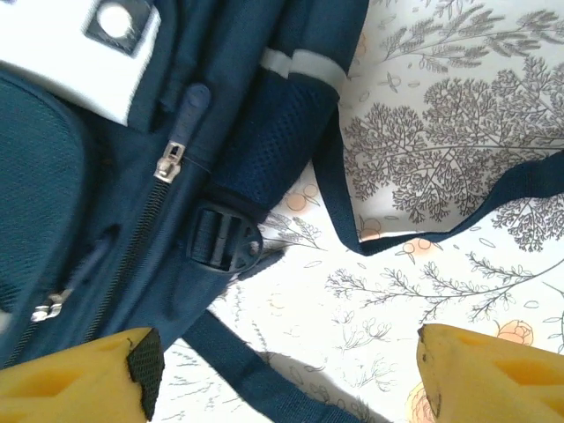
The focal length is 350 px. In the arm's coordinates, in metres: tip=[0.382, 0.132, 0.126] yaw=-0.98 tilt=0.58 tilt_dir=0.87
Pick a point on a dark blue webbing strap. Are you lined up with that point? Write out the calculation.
Dark blue webbing strap: at (435, 236)
Spot straight below the gripper: (321, 294)
Error right in the picture ≈ 0.064 m
Error up in the picture ≈ 0.032 m
Picture right, in the arm's axes = (cos(yaw), sin(yaw)) = (cos(-0.98), sin(-0.98)) = (0.557, -0.830)
Picture up, in the arm's axes = (-sin(yaw), cos(yaw)) = (0.830, 0.557)
Move = error right · picture right + error up · picture up = 0.064 · (0.557, -0.830) + 0.032 · (0.830, 0.557) = (0.062, -0.035) m
Target = tip + move = (0.382, 0.132) + (0.062, -0.035) = (0.444, 0.097) m
Distance to move = √(0.062² + (-0.035)²) = 0.071 m
Lined up (within 0.02 m)? 0.071 ≥ 0.02, so no
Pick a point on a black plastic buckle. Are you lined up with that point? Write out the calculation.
Black plastic buckle: at (226, 235)
Spot straight below the gripper: (321, 294)
Error right in the picture ≈ -0.040 m
Error up in the picture ≈ 0.033 m
Picture right, in the arm's axes = (cos(yaw), sin(yaw)) = (cos(-0.98), sin(-0.98)) = (0.557, -0.830)
Picture up, in the arm's axes = (-sin(yaw), cos(yaw)) = (0.830, 0.557)
Move = error right · picture right + error up · picture up = -0.040 · (0.557, -0.830) + 0.033 · (0.830, 0.557) = (0.005, 0.052) m
Target = tip + move = (0.382, 0.132) + (0.005, 0.052) = (0.387, 0.184) m
Distance to move = √(0.005² + 0.052²) = 0.052 m
Lined up (within 0.02 m)? 0.052 ≥ 0.02, so no
